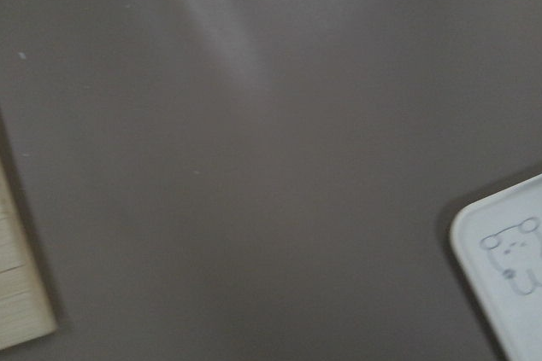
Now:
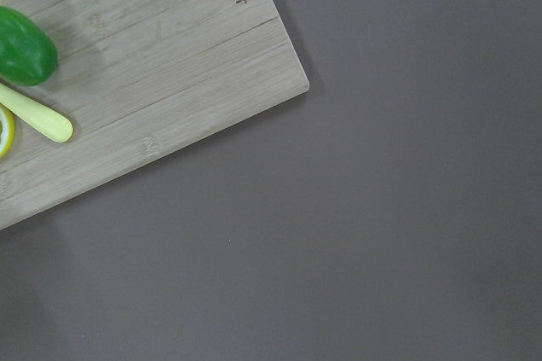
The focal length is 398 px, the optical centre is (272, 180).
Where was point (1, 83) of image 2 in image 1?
out of view
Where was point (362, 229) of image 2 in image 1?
out of view
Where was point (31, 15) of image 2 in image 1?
out of view
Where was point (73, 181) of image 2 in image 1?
out of view
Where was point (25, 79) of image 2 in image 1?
out of view
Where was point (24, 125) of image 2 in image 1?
out of view
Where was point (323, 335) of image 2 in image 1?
out of view
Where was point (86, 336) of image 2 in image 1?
out of view
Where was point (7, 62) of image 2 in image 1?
out of view
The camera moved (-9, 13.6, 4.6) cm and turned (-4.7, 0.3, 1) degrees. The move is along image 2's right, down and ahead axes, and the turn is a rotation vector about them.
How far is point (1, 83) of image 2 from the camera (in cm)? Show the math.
In image 1: out of view, so can't triangulate
Depth by eye ≈ 32.3 cm
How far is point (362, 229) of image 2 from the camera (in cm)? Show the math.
In image 1: out of view, so can't triangulate
Depth by eye ≈ 34.0 cm
